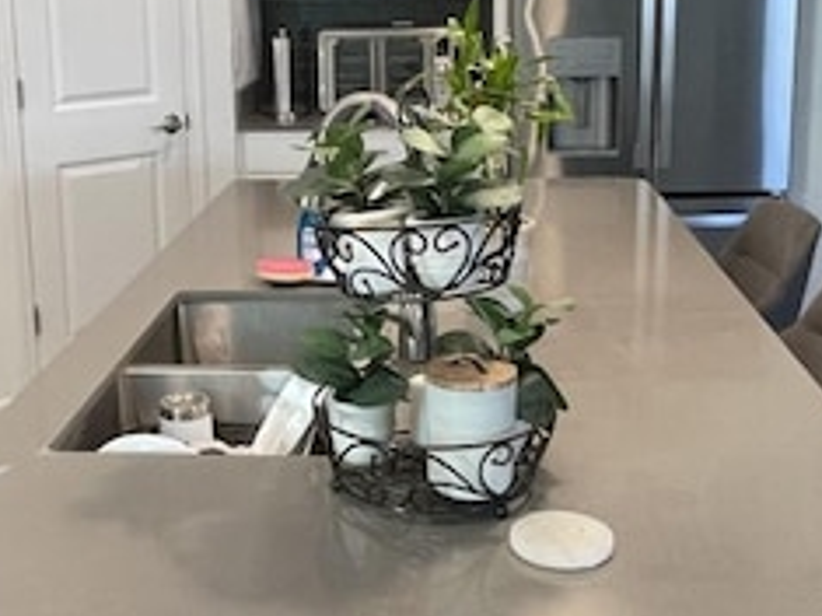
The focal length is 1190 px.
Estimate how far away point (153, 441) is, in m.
1.45
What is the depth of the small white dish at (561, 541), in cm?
115.5
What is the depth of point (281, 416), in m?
1.53
